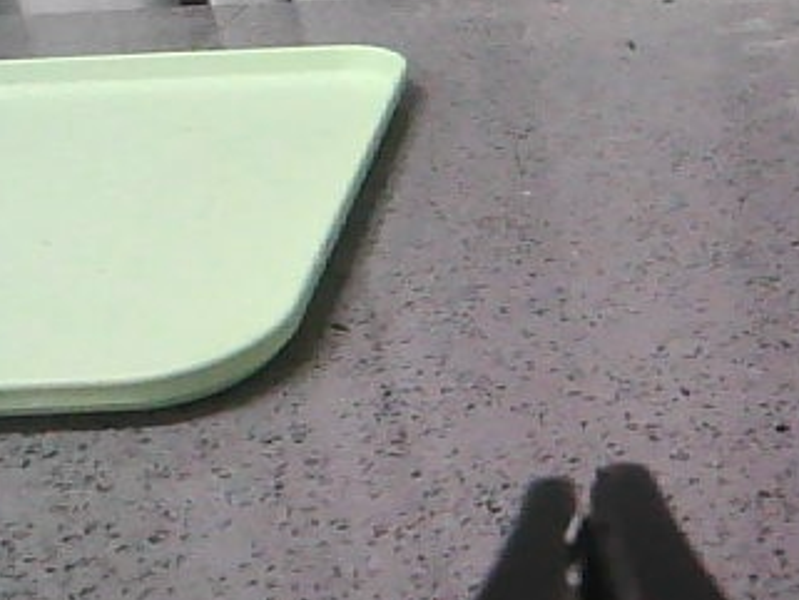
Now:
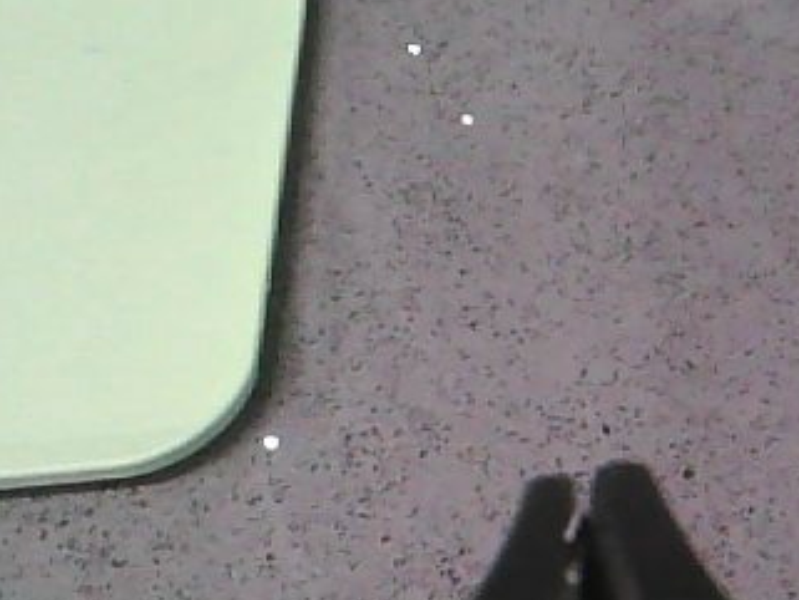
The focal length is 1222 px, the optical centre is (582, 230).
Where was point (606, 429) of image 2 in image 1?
[685, 391]
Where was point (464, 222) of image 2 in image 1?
[537, 240]
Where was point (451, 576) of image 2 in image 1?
[490, 506]
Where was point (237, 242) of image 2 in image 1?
[296, 248]
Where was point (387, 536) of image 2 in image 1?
[418, 472]
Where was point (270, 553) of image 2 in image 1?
[279, 483]
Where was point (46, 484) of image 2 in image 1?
[35, 410]
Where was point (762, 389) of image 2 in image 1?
out of view
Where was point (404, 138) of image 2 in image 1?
[482, 186]
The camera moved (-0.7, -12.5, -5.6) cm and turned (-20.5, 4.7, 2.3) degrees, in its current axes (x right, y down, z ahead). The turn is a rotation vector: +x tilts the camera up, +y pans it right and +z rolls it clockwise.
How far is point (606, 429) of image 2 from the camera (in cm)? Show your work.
Match in image 1: (685, 391)
Lens distortion: small
Without the rotation = (685, 391) rotated by (20.5, -4.7, -2.3) degrees = (582, -54)
Disparity in y = -54 - 429 = -483 px
Pixels from centre = -54 - 230 = -284 px
Depth = (focal length * move down - pixels from centre * move ahead) / disparity = (1222 * (-12.5) - (-284) * (-5.6)) / (-483) = (-15275 - 1590.4) / (-483) = -16865.4 / (-483) = 34.9 cm
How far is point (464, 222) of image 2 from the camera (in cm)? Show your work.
Match in image 1: (537, 240)
Lens distortion: small
Without the rotation = (537, 240) rotated by (20.5, -4.7, -2.3) degrees = (420, -213)
Disparity in y = -213 - 222 = -435 px
Pixels from centre = -213 - 230 = -443 px
Depth = (focal length * move down - pixels from centre * move ahead) / disparity = (1222 * (-12.5) - (-443) * (-5.6)) / (-435) = (-15275 - 2480.8) / (-435) = -17755.8 / (-435) = 40.8 cm
